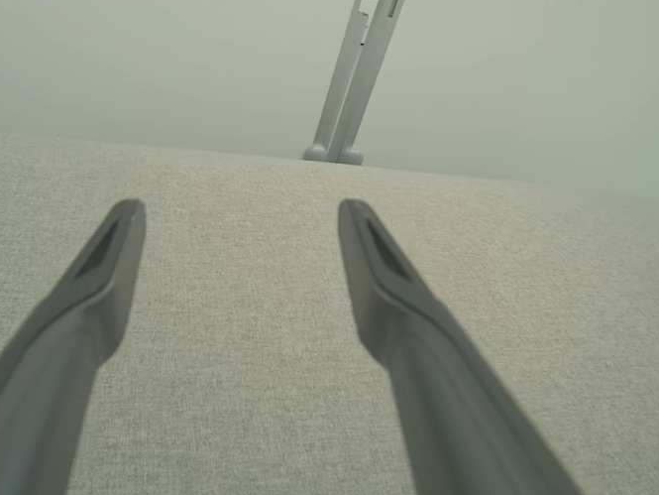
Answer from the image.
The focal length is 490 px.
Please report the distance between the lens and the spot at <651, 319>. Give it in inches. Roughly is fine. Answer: 17 in, roughly.
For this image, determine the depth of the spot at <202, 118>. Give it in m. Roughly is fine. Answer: Maybe 0.75 m.
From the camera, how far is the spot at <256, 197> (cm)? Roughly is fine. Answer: Approximately 40 cm.
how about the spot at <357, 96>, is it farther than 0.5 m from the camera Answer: Yes.
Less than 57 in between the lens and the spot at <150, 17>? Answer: Yes.
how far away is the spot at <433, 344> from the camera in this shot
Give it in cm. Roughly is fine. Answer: 8 cm, roughly.
